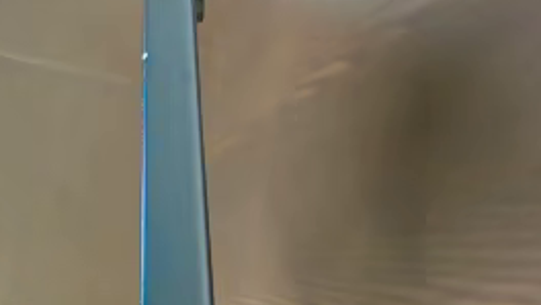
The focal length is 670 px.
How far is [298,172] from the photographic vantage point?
548 mm

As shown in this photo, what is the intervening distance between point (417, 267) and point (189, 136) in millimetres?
296

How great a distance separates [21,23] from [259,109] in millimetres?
443

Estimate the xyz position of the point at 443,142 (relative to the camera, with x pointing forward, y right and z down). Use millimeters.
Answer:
(370, 89, -6)

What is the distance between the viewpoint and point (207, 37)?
949 mm

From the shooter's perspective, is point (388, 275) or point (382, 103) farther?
point (382, 103)

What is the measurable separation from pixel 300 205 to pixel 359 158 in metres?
0.091

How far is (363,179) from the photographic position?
443 mm

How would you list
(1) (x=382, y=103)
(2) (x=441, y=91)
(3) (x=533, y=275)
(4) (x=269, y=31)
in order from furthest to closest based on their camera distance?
(4) (x=269, y=31) → (1) (x=382, y=103) → (2) (x=441, y=91) → (3) (x=533, y=275)

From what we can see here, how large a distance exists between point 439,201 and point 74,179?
649 millimetres

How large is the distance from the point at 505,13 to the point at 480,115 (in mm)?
51

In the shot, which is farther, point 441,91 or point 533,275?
point 441,91

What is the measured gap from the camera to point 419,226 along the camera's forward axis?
0.375 metres

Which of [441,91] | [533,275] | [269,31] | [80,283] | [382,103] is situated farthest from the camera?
[80,283]

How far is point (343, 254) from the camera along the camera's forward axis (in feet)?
1.466

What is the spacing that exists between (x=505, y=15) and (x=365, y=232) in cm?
15.3

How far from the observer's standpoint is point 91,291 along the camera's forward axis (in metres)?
0.889

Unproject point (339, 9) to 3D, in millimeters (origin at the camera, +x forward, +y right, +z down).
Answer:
(532, 51, -112)

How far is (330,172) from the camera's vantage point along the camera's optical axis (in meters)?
0.490

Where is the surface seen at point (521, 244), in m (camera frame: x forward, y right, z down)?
(0.303, 0.104, 0.039)

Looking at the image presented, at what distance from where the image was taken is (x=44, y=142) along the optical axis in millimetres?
897

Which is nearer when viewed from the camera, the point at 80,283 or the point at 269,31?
the point at 269,31

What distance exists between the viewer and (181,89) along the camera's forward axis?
0.098m
